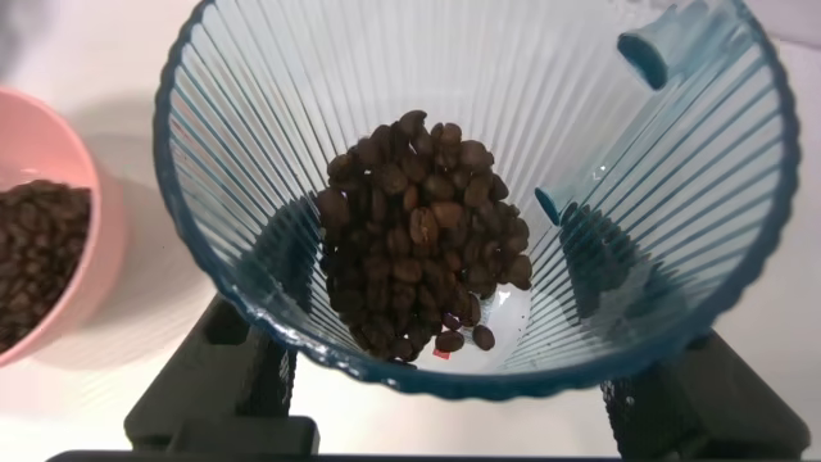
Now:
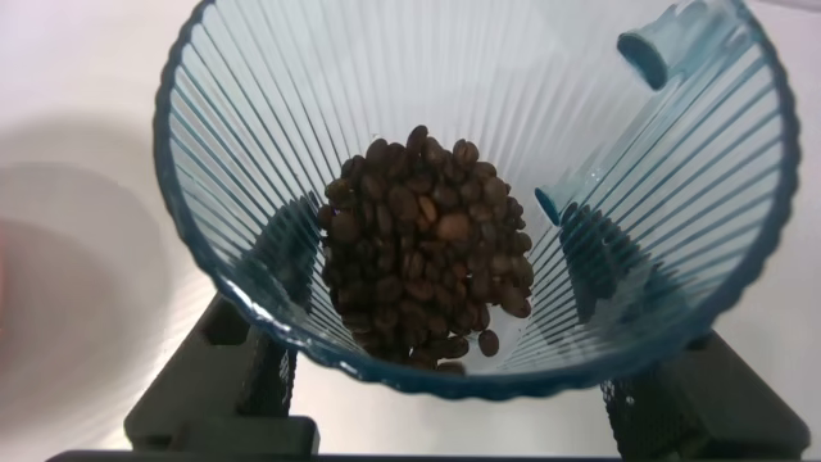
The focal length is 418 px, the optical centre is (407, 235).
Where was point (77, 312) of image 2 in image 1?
[178, 246]
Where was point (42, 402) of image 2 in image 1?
[165, 303]
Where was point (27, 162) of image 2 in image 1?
[125, 138]
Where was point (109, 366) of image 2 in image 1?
[205, 281]
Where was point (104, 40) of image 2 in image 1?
[166, 37]
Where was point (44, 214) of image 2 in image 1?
[143, 177]
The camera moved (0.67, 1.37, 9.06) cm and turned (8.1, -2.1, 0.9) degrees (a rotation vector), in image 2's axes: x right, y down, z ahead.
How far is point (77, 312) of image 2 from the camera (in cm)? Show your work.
Same point in image 1: (178, 246)
Lens distortion: small
Corrected for the turn = (178, 246) rotated by (-8.1, 2.1, -0.9) degrees = (195, 308)
Shift in x = 195 − 77 = 118 px
Pixels from centre = 195 − 407 = -212 px
Depth = (focal length × move right − pixels from centre × move ahead) ÷ shift = (418 × 0.67 − (-212) × 9.06) ÷ 118 = (280.06 − (-1920.72)) ÷ 118 = 2200.78 ÷ 118 = 18.7 cm
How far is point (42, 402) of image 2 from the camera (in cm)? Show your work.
Same point in image 1: (165, 303)
Lens distortion: small
Corrected for the turn = (165, 303) rotated by (-8.1, 2.1, -0.9) degrees = (179, 367)
Shift in x = 179 − 42 = 137 px
Pixels from centre = 179 − 407 = -228 px
Depth = (focal length × move right − pixels from centre × move ahead) ÷ shift = (418 × 0.67 − (-228) × 9.06) ÷ 137 = (280.06 − (-2065.68)) ÷ 137 = 2345.74 ÷ 137 = 17.1 cm
